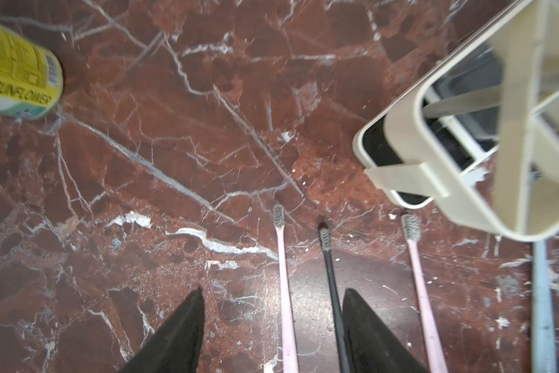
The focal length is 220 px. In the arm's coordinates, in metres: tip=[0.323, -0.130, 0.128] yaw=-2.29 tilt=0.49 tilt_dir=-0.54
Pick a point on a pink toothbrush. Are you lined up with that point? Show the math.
Pink toothbrush: at (289, 349)
Spot straight below the gripper: (284, 234)
Error right in the image ≈ 0.004 m
Error up in the image ≈ -0.108 m
Image right, in the arm's axes = (cos(yaw), sin(yaw)) = (cos(-2.29), sin(-2.29)) = (-0.659, -0.752)
Image up, in the arm's axes = (-sin(yaw), cos(yaw)) = (0.752, -0.659)
Move = error right · image right + error up · image up = 0.004 · (-0.659, -0.752) + (-0.108) · (0.752, -0.659) = (-0.084, 0.068) m
Goal = tip + move = (0.323, -0.130) + (-0.084, 0.068) = (0.239, -0.062) m
Distance to move = √((-0.084)² + 0.068²) = 0.108 m
Lined up (within 0.02 m)? 0.108 ≥ 0.02, so no
